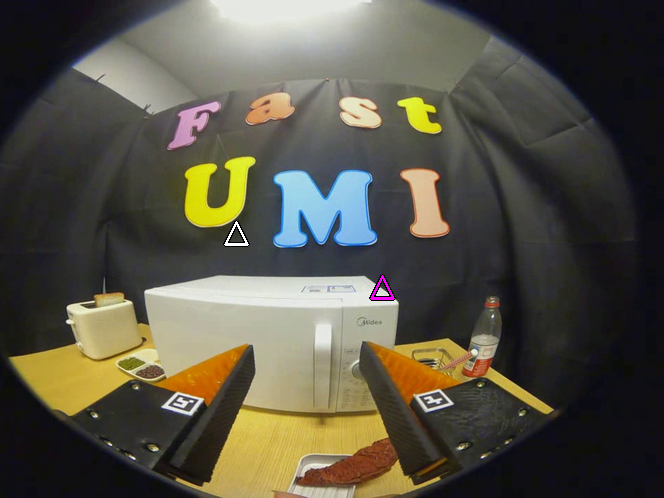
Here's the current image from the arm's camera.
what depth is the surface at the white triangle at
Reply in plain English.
The distance from the camera to the surface at the white triangle is 0.722m.
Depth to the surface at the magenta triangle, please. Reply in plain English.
The camera sees the surface at the magenta triangle at a depth of 0.702m.
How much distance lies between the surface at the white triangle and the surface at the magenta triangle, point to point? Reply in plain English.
The surface at the white triangle and the surface at the magenta triangle are 0.526m apart.
